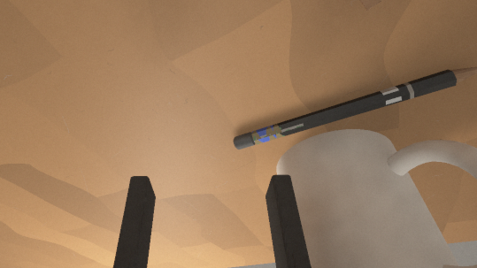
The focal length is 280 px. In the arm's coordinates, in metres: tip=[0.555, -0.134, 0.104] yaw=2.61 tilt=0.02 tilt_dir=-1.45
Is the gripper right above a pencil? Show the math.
Pencil: pixel (357, 106)
Spot straight below the gripper: (210, 120)
Error right in the image ≈ 0.071 m
Error up in the image ≈ 0.016 m
Image right, in the arm's axes = (cos(yaw), sin(yaw)) = (cos(2.61), sin(2.61)) = (-0.862, 0.507)
Image up, in the arm's axes = (-sin(yaw), cos(yaw)) = (-0.507, -0.862)
Move = error right · image right + error up · image up = 0.071 · (-0.862, 0.507) + 0.016 · (-0.507, -0.862) = (-0.069, 0.022) m
Goal = tip + move = (0.555, -0.134) + (-0.069, 0.022) = (0.486, -0.112) m
Distance to move = √((-0.069)² + 0.022²) = 0.072 m
Lined up (within 0.02 m)? 0.072 ≥ 0.02, so no
